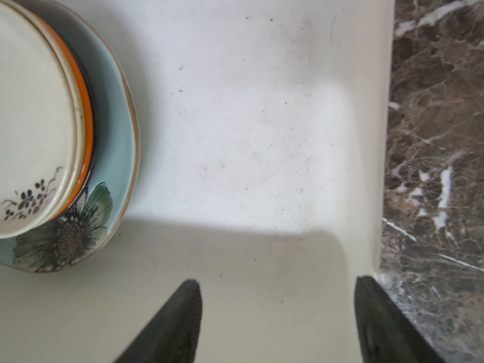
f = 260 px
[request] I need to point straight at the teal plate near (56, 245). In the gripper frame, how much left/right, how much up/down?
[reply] Go 7.0 in left and 3.0 in down.
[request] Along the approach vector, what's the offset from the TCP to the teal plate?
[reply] About 3.7 in.
